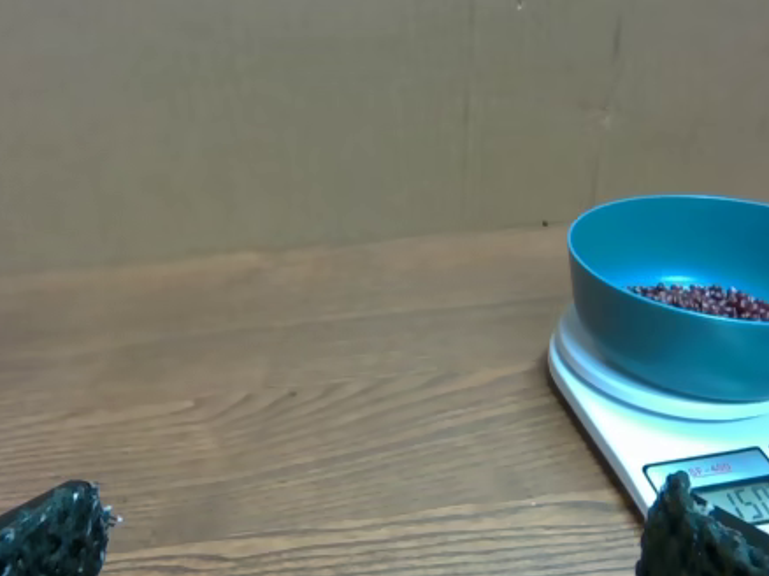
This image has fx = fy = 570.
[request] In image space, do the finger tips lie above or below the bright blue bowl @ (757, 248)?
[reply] below
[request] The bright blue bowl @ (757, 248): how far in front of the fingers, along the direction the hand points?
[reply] 28.9 cm
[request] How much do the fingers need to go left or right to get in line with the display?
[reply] 17.9 cm right
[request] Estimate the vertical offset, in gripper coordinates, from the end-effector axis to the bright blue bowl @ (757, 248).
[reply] 5.6 cm down
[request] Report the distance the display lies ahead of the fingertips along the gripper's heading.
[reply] 13.7 cm
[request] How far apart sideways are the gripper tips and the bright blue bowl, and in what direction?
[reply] 25.0 cm right
